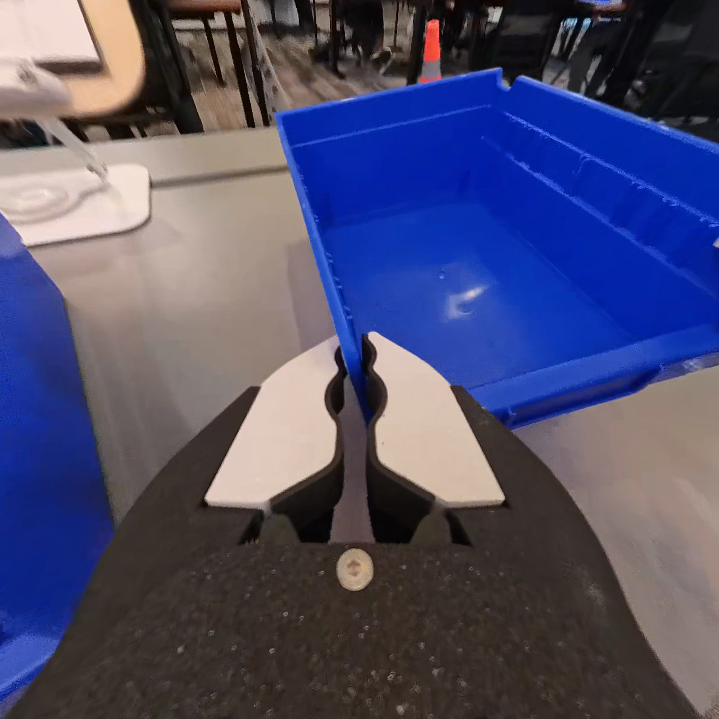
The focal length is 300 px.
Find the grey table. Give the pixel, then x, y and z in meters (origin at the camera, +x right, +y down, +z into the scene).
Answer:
(202,291), at (-0.146, -0.063, 0.280)

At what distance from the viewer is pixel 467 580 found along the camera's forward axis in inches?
1.88

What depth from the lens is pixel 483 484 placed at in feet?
0.218

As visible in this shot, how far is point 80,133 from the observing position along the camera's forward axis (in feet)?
6.094

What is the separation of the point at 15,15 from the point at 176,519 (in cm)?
37.1

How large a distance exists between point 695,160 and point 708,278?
62 mm

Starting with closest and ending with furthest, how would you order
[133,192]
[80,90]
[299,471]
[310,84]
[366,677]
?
[366,677] → [299,471] → [80,90] → [133,192] → [310,84]

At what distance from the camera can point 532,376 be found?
0.131m

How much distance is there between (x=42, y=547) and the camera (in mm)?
108

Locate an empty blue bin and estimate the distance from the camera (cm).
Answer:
[486,272], 26.2 cm

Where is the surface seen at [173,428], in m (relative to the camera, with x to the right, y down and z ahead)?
(-0.124, 0.046, 0.201)

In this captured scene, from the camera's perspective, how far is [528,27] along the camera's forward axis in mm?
1980

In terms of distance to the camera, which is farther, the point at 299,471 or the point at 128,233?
the point at 128,233

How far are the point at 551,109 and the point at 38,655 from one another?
40.0 centimetres

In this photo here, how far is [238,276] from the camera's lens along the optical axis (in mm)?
294

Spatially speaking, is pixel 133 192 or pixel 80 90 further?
pixel 133 192

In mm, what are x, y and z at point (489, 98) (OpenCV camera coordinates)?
(120, -241, 278)

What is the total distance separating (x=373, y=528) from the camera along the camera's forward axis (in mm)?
170

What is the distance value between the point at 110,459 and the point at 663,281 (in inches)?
13.99
